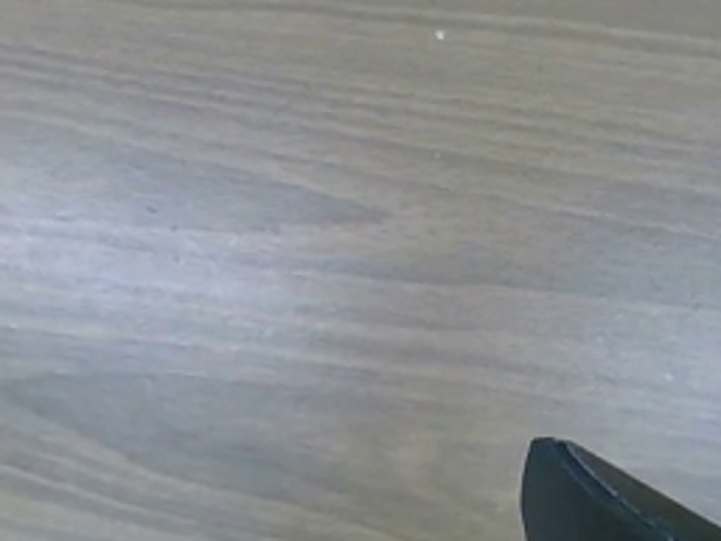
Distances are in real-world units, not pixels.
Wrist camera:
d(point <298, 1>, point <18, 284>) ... 12 centimeters
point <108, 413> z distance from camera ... 32 centimeters
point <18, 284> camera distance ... 32 centimeters
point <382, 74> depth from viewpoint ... 32 centimeters
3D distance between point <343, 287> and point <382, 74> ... 6 centimeters
